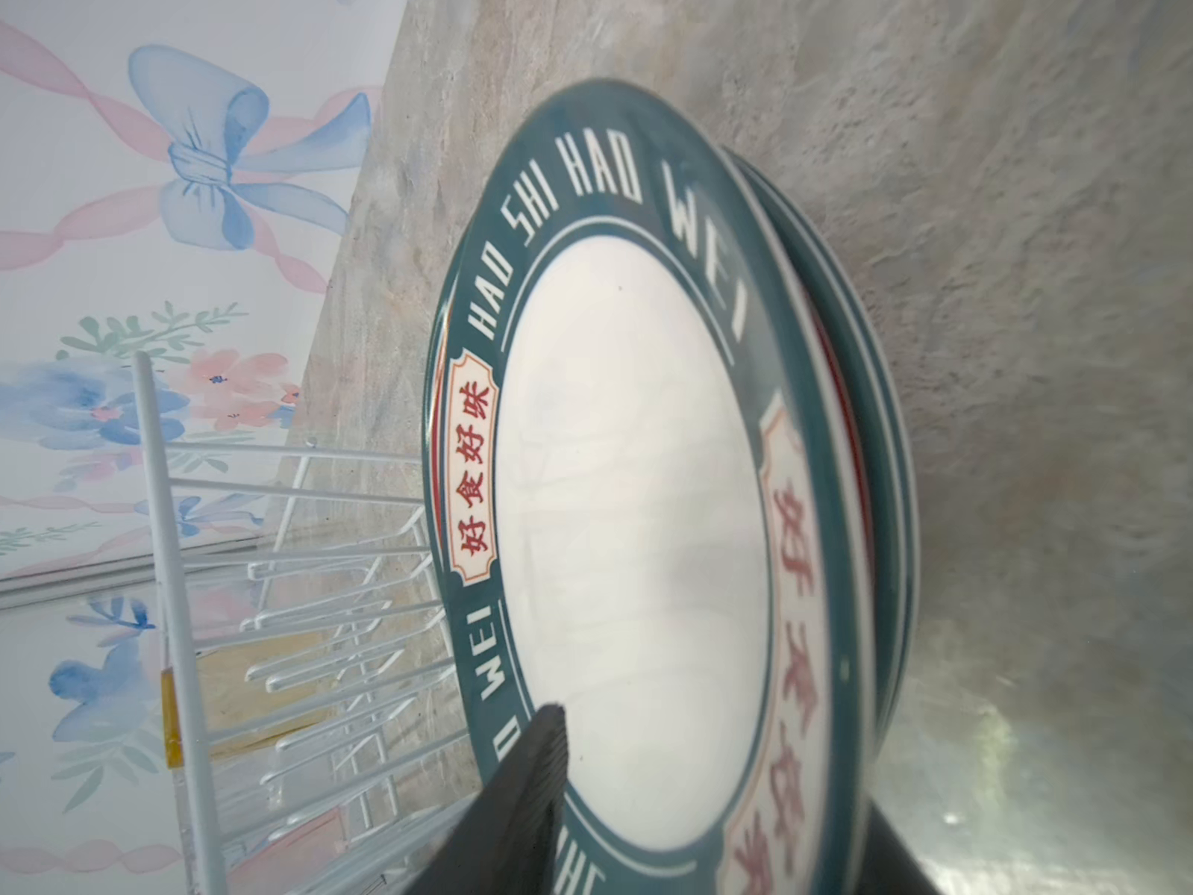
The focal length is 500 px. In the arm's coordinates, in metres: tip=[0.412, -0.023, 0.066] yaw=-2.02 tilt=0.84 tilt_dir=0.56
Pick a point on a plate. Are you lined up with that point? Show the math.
Plate: at (642, 495)
Going straight down, the gripper lands at: (801, 641)
Error right in the image ≈ -0.042 m
Error up in the image ≈ 0.034 m
Image right, in the arm's axes = (cos(yaw), sin(yaw)) = (cos(-2.02), sin(-2.02)) = (-0.434, -0.901)
Image up, in the arm's axes = (-sin(yaw), cos(yaw)) = (0.901, -0.434)
Move = error right × image right + error up × image up = -0.042 × (-0.434, -0.901) + 0.034 × (0.901, -0.434) = (0.049, 0.023) m
New position = tip + move = (0.412, -0.023) + (0.049, 0.023) = (0.461, 0.000) m
Length of the move = √(0.049² + 0.023²) = 0.054 m
Lined up (within 0.02 m)? 0.054 ≥ 0.02, so no
